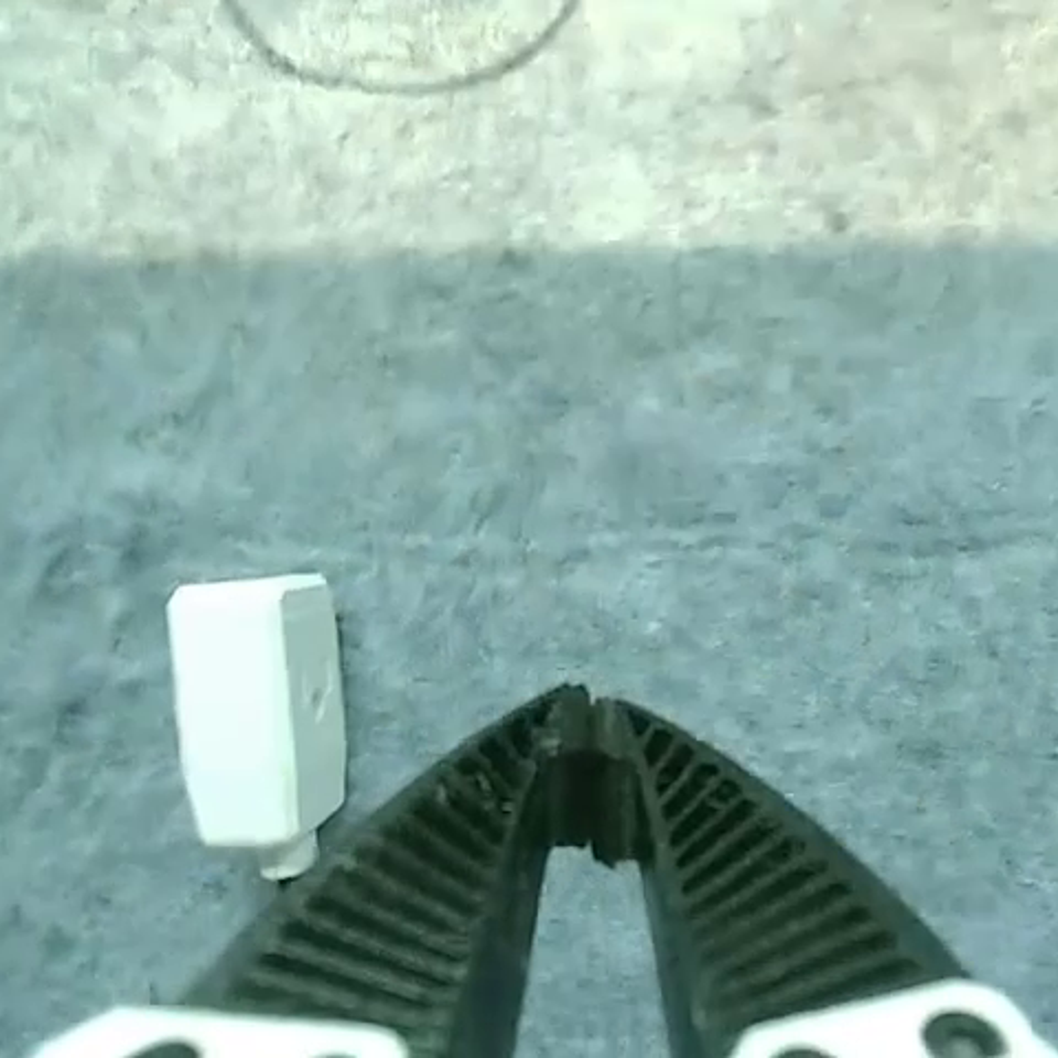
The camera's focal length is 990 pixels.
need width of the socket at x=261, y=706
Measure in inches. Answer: Roughly 1.2 inches.
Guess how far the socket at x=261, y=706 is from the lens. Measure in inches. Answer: Estimated at 7.0 inches.
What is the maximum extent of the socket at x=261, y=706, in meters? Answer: 0.058 meters or so.
